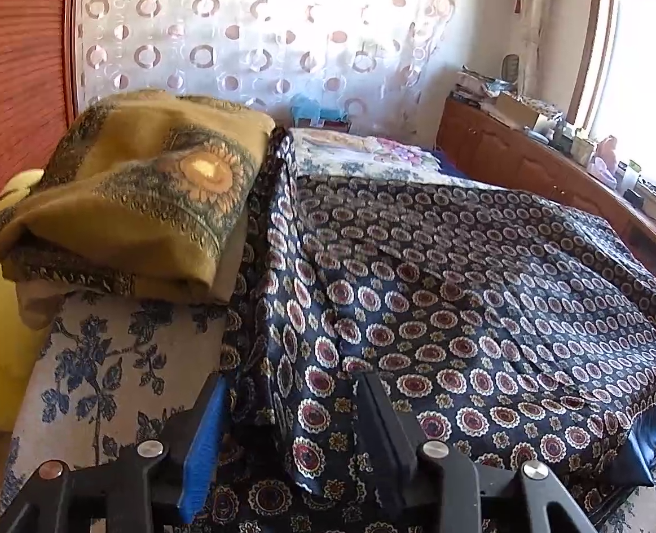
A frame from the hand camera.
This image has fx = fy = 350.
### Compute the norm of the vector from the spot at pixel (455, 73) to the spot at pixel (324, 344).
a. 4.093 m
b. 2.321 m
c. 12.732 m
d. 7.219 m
b

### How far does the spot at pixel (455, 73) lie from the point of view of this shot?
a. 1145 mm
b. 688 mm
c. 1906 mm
c

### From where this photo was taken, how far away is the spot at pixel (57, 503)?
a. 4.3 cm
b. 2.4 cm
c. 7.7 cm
a

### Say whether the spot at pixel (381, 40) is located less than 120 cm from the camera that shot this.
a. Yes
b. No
b

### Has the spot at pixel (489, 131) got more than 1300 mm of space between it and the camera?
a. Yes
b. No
a

